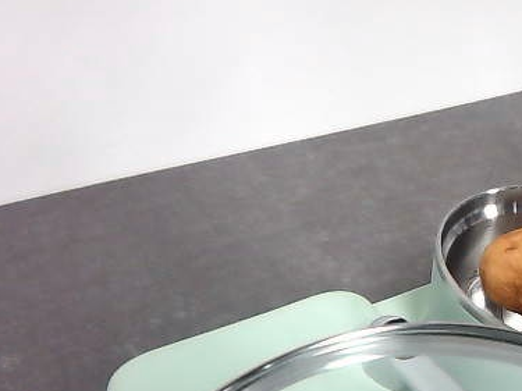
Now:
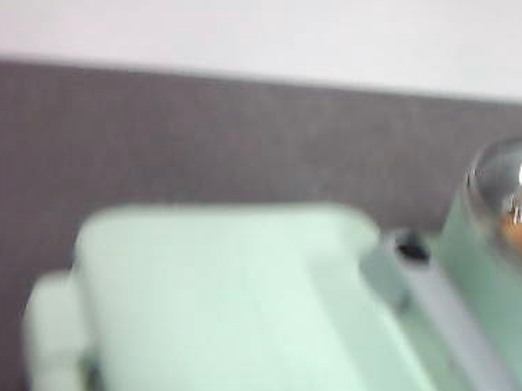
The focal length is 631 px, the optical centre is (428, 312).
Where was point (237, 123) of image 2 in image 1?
[230, 205]
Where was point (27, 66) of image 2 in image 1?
[30, 204]
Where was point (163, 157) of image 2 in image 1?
[171, 262]
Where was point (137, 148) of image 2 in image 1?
[145, 259]
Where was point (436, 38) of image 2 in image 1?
[398, 65]
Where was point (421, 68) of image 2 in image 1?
[391, 97]
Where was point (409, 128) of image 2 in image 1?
[393, 161]
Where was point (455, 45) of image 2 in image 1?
[419, 65]
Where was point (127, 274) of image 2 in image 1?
out of view
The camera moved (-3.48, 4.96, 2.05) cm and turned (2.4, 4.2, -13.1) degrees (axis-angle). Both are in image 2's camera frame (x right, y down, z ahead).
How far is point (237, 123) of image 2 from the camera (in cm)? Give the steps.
Match in image 1: (230, 205)
Lens distortion: small
With the camera's turn undone = (230, 205) rotated by (-2.4, -4.2, 13.1) degrees = (207, 182)
Disparity in y = 182 - 123 = 59 px
Pixels from centre = 182 - 312 = -130 px
Depth = (focal length · move down - pixels from centre · move ahead) / disparity = (631 · 4.96 - (-130) · 2.05) / 59 = (3129.76 - (-266.5)) / 59 = 3396.26 / 59 = 57.6 cm
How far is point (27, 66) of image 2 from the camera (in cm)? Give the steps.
Match in image 1: (30, 204)
Lens distortion: small
With the camera's turn undone = (30, 204) rotated by (-2.4, -4.2, 13.1) degrees = (1, 130)
Disparity in y = 130 - 66 = 64 px
Pixels from centre = 130 - 312 = -182 px
Depth = (focal length · move down - pixels from centre · move ahead) / disparity = (631 · 4.96 - (-182) · 2.05) / 64 = (3129.76 - (-373.1)) / 64 = 3502.86 / 64 = 54.7 cm
